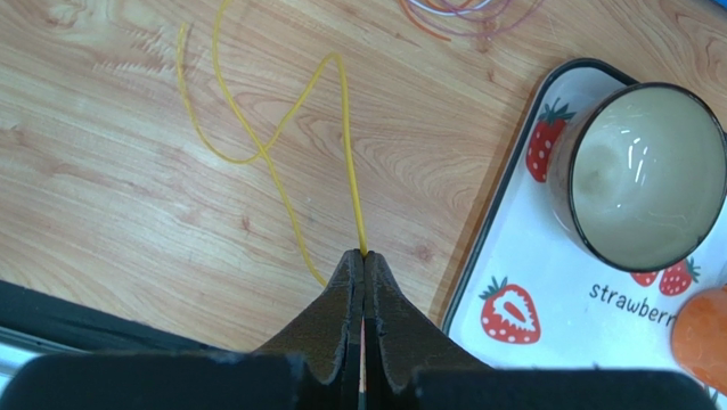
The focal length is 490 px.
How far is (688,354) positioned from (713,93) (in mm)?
224

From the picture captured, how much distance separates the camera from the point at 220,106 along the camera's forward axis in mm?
323

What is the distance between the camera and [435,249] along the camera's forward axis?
1.222 ft

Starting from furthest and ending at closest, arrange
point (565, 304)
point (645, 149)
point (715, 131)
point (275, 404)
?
point (565, 304) → point (645, 149) → point (715, 131) → point (275, 404)

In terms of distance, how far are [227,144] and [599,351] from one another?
0.347m

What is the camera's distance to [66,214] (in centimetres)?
31.0

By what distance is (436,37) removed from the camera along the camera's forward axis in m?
0.351

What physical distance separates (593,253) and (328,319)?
0.283 metres

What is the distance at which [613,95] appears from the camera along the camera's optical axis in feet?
1.029

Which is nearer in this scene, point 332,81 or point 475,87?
point 332,81

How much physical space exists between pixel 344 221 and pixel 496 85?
152 mm

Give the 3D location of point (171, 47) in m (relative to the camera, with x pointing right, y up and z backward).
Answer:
(-0.122, 0.101, -0.312)

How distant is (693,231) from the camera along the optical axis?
1.138 ft

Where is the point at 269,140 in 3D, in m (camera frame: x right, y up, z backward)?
(-0.064, 0.044, -0.334)

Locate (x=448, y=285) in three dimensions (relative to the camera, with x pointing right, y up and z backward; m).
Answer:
(0.065, -0.062, -0.378)

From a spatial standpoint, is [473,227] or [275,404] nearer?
[275,404]

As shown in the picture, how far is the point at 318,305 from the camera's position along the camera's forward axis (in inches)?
3.91

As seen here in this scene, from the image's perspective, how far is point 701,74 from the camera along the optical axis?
0.408 m

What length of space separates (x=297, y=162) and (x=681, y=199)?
0.280 meters

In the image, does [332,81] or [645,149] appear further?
[645,149]

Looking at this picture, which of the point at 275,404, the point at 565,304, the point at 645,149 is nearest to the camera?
the point at 275,404

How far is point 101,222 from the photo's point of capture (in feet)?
1.036

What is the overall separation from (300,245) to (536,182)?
7.34 inches
